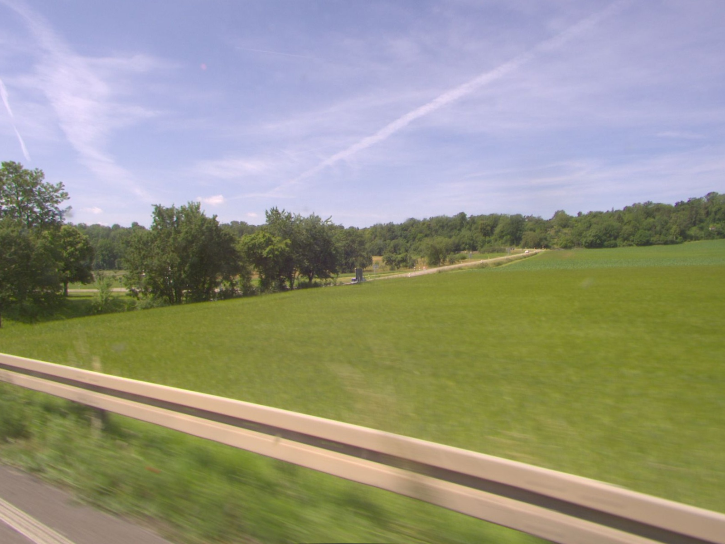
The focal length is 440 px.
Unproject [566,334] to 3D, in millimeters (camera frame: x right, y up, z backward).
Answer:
(7811, -2317, -17432)

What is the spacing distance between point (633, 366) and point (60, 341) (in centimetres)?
2240

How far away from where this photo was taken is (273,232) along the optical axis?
55627 mm

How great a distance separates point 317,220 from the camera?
5761cm

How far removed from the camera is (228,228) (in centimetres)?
4790

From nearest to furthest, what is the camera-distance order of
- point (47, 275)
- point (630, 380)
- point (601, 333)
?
point (630, 380)
point (601, 333)
point (47, 275)

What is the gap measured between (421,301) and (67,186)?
1972 inches

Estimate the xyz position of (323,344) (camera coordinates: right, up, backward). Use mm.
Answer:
(-1472, -2634, -16715)

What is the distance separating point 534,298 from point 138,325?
26.7 m

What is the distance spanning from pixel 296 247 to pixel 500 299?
30307 millimetres

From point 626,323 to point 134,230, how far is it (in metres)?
42.1

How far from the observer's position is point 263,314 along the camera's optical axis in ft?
94.4

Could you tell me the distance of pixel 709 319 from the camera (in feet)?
66.0

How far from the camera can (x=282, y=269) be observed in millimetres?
55694

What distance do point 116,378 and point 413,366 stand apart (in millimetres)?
8737

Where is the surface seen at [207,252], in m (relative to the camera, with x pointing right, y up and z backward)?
(-15.17, 1.82, -42.86)

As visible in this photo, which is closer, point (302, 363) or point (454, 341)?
point (302, 363)

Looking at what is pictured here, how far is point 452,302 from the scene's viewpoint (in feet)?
106

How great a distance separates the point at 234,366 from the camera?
1362 centimetres

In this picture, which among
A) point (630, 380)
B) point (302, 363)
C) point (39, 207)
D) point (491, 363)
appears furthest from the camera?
point (39, 207)

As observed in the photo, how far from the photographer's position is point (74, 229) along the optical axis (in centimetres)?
7321

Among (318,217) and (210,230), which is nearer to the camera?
(210,230)

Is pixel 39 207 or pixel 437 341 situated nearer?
pixel 437 341
